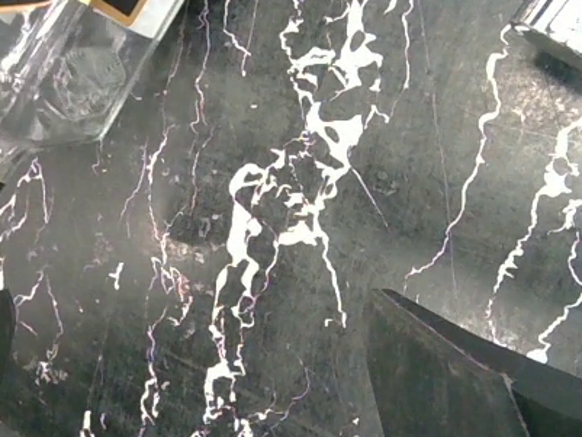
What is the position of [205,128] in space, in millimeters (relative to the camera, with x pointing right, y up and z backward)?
(-45, 47, -324)

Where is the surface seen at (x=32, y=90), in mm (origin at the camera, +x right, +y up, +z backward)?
(-104, 51, -240)

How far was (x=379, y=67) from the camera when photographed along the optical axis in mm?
288

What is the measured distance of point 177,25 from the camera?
0.329 meters

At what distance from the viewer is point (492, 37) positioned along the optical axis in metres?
0.269

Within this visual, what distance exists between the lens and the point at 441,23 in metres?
0.277

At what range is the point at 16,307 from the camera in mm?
385

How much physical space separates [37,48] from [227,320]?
162mm

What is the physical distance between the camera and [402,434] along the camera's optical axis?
0.409ft

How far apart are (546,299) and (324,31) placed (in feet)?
0.490

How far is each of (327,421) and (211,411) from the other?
0.211 ft

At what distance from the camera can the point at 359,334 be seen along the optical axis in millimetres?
296

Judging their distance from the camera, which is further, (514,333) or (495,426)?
(514,333)

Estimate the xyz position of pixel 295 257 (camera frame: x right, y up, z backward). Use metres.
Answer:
(0.001, -0.019, -0.307)

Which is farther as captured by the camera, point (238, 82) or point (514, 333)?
point (238, 82)

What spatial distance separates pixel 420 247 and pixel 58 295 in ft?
0.712

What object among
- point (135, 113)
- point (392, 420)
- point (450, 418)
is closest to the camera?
point (450, 418)

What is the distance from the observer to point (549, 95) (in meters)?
0.263

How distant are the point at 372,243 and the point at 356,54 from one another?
0.280 ft

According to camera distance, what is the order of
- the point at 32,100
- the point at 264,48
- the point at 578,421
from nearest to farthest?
the point at 578,421, the point at 32,100, the point at 264,48

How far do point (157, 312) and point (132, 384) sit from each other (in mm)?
46

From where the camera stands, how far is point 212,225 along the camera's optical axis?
0.324 meters

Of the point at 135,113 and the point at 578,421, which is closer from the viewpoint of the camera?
the point at 578,421
